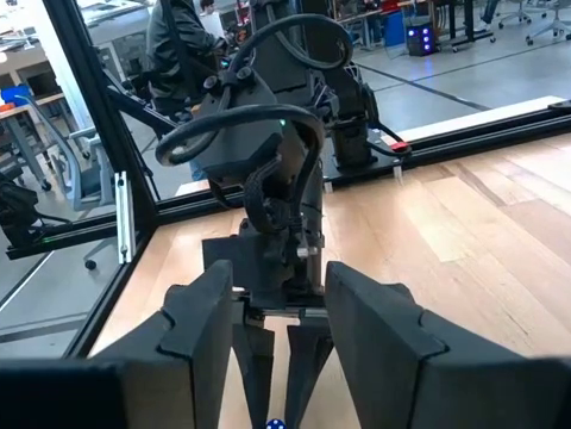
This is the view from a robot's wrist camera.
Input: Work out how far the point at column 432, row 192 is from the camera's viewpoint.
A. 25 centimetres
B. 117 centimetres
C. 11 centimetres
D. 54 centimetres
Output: D
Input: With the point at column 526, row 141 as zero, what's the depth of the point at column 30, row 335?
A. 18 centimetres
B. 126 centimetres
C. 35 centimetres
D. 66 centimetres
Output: B
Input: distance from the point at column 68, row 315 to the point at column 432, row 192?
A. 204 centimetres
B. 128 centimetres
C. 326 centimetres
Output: A
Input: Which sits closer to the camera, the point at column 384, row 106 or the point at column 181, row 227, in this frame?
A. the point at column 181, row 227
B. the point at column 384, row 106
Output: A
